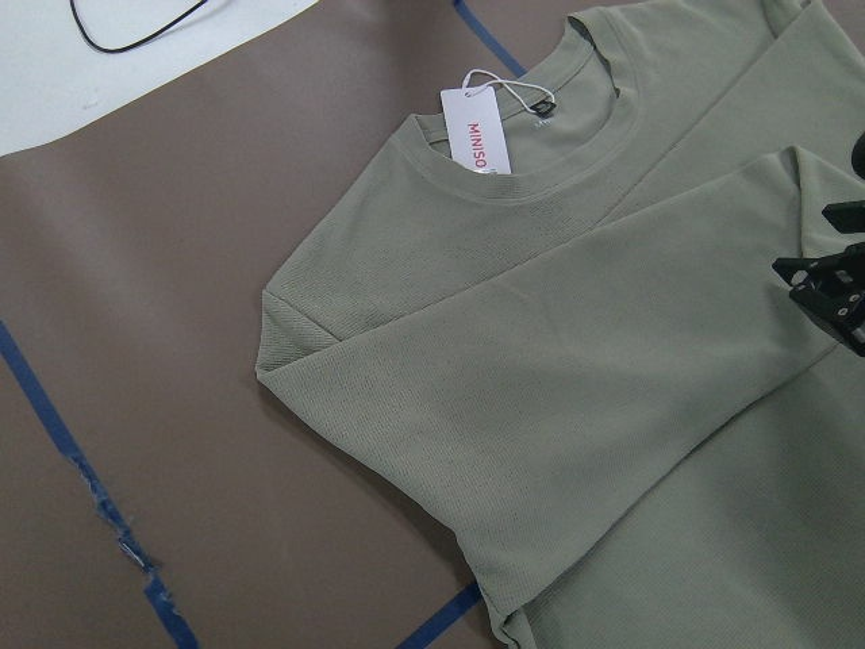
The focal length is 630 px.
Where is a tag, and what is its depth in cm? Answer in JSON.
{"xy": [473, 121], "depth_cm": 46.0}
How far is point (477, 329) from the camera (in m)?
0.40
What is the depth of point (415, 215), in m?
0.43
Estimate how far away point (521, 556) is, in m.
0.35
